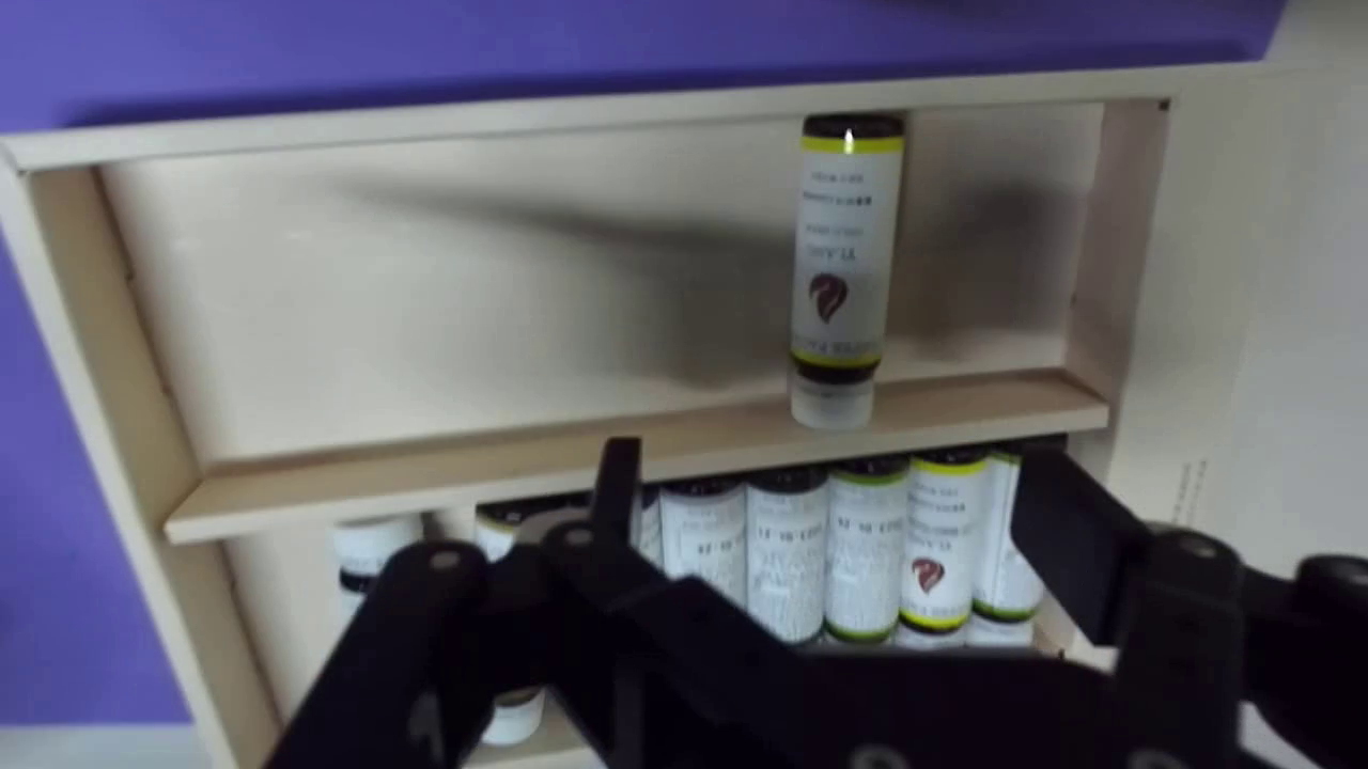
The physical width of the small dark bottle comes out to 24 mm.
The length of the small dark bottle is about 80 mm.
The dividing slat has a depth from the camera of 206 mm.
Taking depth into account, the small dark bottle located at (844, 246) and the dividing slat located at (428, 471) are 121 mm apart.
